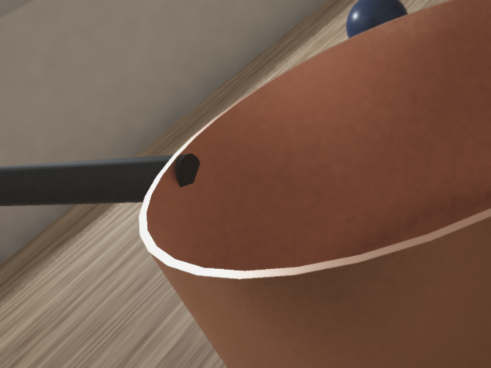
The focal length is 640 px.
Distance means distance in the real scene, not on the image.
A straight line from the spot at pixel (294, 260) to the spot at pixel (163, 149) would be 16 inches long.
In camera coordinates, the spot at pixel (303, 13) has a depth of 40 inches.
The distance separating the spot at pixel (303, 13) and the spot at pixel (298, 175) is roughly 29 inches.
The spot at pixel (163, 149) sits 29 inches from the camera.
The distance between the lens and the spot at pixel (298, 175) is 13 inches.
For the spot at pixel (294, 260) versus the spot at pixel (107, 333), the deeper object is the spot at pixel (107, 333).
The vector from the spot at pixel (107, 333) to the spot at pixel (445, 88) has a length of 10 inches.
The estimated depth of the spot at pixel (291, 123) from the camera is 13 inches.
